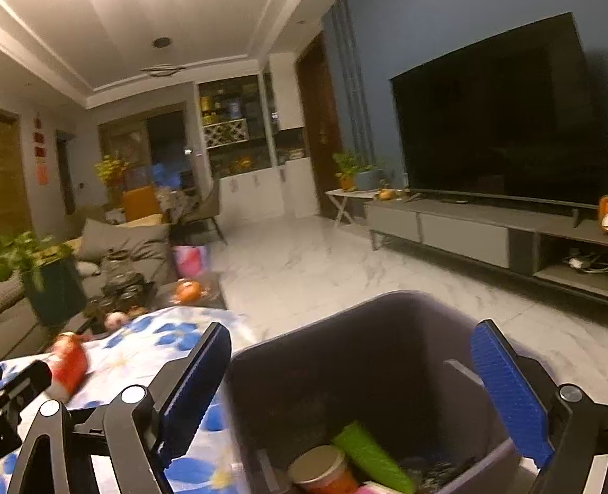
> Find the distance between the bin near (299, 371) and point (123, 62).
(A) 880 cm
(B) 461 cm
(B)
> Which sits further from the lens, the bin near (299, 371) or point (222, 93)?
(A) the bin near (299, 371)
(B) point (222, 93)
(B)
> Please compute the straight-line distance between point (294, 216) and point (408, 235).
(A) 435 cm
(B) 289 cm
(B)
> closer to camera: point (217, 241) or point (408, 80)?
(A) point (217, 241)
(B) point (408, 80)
(B)
